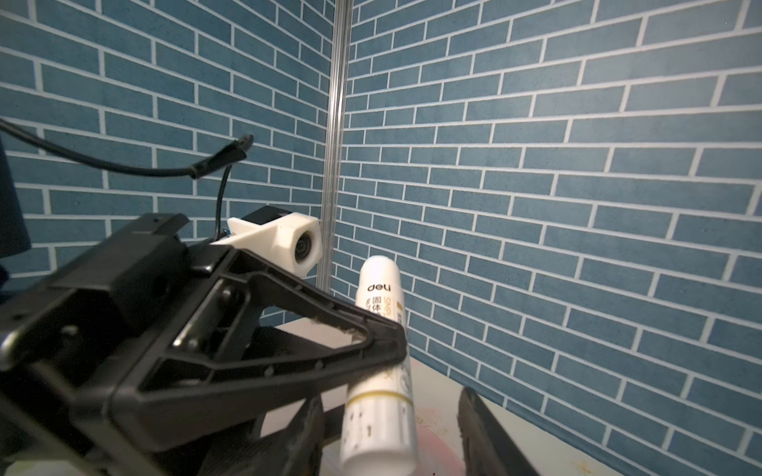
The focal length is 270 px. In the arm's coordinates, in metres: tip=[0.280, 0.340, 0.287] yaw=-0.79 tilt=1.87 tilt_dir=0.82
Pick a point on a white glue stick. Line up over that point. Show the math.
White glue stick: at (379, 442)
Where the gripper would land: (384, 403)
Gap right in the image ≈ -0.001 m
Gap up in the image ≈ -0.016 m
Image right, in the arm's axes = (cos(yaw), sin(yaw)) = (cos(-0.79), sin(-0.79)) = (0.704, -0.710)
Image up, in the arm's axes = (-sin(yaw), cos(yaw)) = (0.710, 0.704)
Move = gap right * image right + gap up * image up = -0.001 * (0.704, -0.710) + (-0.016) * (0.710, 0.704) = (-0.012, -0.011) m
Target = tip + move = (0.280, 0.340) + (-0.012, -0.011) = (0.268, 0.329) m
Distance to move = sqrt((-0.012)^2 + (-0.011)^2) = 0.016 m
Lined up before moving (within 0.02 m)? 0.016 < 0.02, so yes
